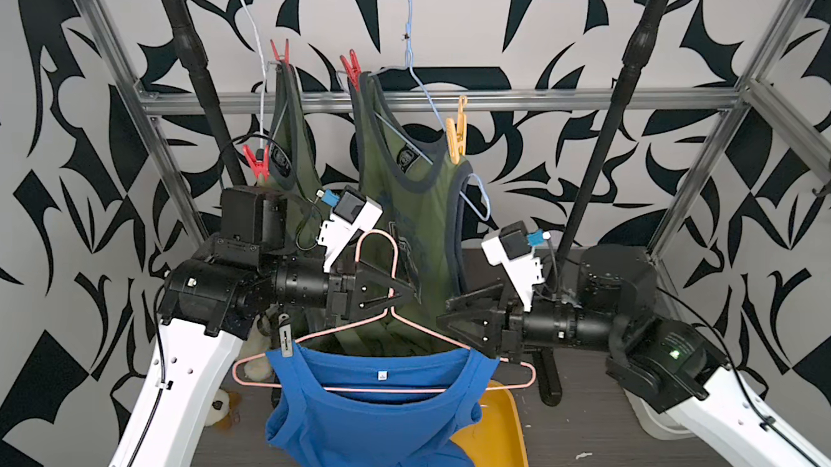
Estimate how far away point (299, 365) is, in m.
0.60
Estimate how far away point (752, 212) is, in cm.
93.6
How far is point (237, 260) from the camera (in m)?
0.49
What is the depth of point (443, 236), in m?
0.70
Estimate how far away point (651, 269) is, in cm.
44.2
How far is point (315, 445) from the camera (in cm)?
73.2
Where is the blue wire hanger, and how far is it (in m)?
(475, 192), 1.158 m
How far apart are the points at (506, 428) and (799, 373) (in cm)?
51.5
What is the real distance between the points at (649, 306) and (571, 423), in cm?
53.0
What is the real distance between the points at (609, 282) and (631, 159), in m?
0.76
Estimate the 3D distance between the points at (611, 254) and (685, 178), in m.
0.82
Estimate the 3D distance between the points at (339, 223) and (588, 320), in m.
0.29
